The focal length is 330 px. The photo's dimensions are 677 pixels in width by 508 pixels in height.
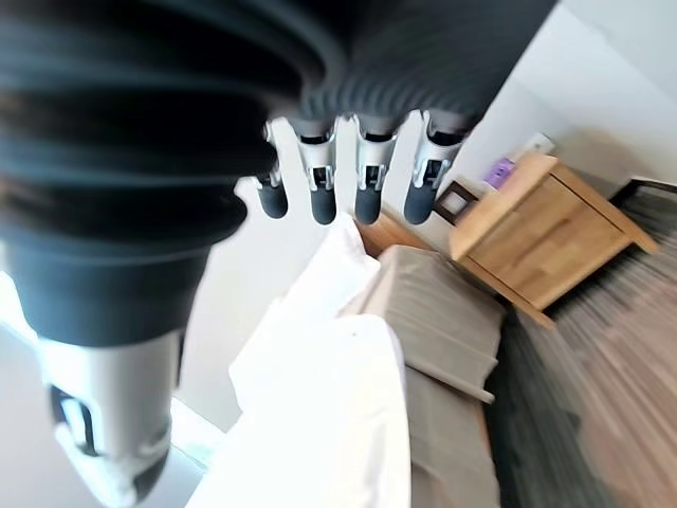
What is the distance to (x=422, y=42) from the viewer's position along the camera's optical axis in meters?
0.065

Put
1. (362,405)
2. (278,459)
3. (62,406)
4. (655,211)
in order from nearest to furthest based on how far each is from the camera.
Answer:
(62,406) < (362,405) < (278,459) < (655,211)

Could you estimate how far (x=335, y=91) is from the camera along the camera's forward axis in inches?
2.94

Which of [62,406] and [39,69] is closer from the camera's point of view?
[39,69]

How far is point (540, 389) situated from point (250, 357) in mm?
1148

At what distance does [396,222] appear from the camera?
1428 millimetres

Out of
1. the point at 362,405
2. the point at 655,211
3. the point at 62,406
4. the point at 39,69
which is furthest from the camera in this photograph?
the point at 655,211

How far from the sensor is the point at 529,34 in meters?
0.067

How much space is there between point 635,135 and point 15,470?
2.569m

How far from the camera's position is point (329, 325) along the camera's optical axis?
0.944 meters

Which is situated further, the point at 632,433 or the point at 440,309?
the point at 440,309

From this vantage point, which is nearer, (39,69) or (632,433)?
(39,69)

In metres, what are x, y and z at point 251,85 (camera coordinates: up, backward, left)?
(0.032, -0.058, 0.012)

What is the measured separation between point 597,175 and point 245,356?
1589mm

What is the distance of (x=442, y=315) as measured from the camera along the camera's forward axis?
38.37 inches

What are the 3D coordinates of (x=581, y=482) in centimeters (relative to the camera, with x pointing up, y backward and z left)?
(-47.4, -74.6, -58.2)

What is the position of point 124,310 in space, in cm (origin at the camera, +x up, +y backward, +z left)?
(-0.8, -6.9, 4.1)

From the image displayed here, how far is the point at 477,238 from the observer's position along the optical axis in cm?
107.6

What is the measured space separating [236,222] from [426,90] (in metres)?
0.053

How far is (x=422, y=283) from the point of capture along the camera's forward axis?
1.105 m

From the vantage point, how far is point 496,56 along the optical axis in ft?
0.231

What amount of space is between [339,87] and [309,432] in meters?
0.635

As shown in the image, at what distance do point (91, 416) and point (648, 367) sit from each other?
1.081 metres
